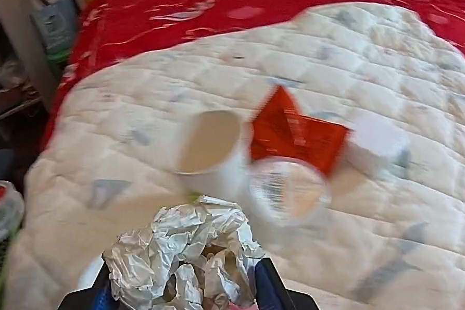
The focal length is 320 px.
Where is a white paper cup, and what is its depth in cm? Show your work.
Pixel: (211, 162)
Opposite edges: (174, 151), (248, 157)
Apparent size = sqrt((248 - 174)^2 + (157 - 151)^2) = 74 px
Physical size ≈ 5.7 cm
Distance = focal length * physical size / apparent size = 320 * 5.7 / 74 = 24.6 cm
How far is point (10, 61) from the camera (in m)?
1.475
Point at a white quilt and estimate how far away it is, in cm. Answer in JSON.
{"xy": [451, 259], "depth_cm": 17.5}
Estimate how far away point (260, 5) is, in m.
0.699
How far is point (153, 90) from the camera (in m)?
0.474
